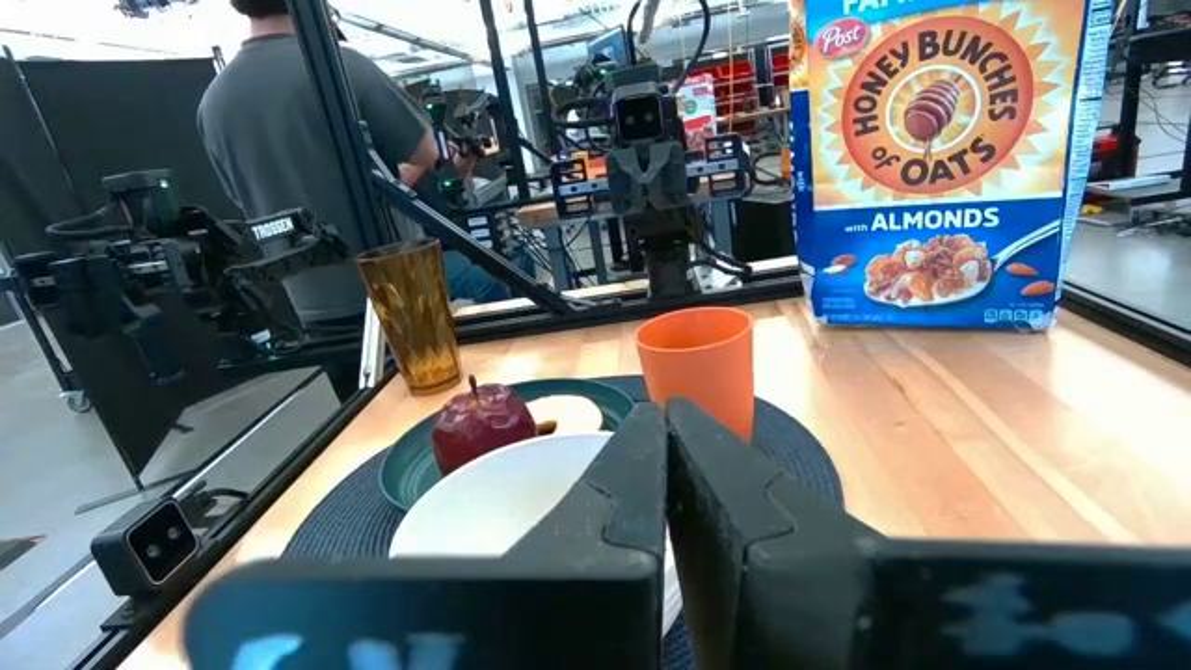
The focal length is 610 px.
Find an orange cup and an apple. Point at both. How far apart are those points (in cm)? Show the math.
Orange cup: pixel (713, 365), depth ~ 36.5 cm
Apple: pixel (486, 419), depth ~ 38.3 cm
Offset across the image ~ 14.4 cm
Depth offset = 38.3 - 36.5 = 1.8 cm
Distance = sqrt(offset across the image**2 + depth offset**2) = sqrt(14.4**2 + 1.8**2) = 14.5 cm
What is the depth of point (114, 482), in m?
2.82
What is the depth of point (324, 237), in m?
0.77
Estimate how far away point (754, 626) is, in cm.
6.0
